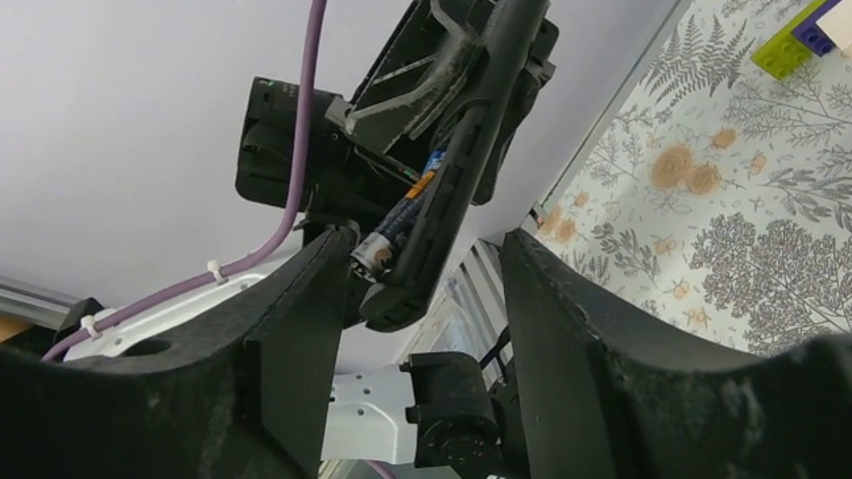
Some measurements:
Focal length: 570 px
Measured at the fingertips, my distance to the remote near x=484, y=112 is 4.0 cm.
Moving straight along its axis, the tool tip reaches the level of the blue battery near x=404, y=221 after 0.6 cm.
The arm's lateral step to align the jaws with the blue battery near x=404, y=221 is 0.5 cm to the left.
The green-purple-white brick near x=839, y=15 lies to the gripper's right.
